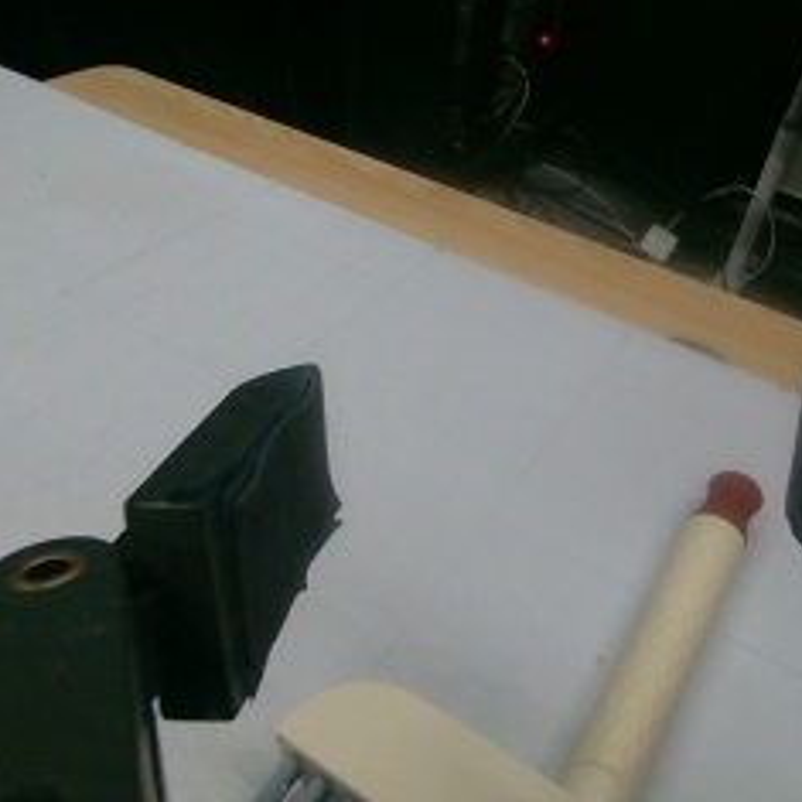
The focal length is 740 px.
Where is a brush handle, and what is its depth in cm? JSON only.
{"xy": [609, 759], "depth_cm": 20.4}
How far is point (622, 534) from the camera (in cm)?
28.7
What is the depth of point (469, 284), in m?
0.399
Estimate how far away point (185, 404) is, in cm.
31.0
